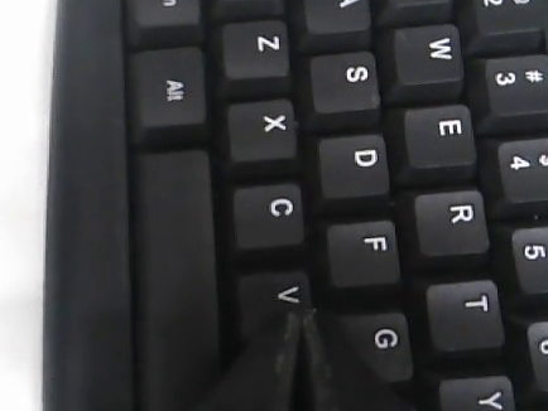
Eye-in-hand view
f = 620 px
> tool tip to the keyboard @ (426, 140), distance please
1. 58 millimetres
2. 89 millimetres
1
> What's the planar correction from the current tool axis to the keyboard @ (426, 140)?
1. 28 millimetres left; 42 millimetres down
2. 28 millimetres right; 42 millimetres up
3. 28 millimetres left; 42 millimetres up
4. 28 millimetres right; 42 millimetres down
2
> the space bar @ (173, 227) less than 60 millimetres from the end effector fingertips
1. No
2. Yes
2
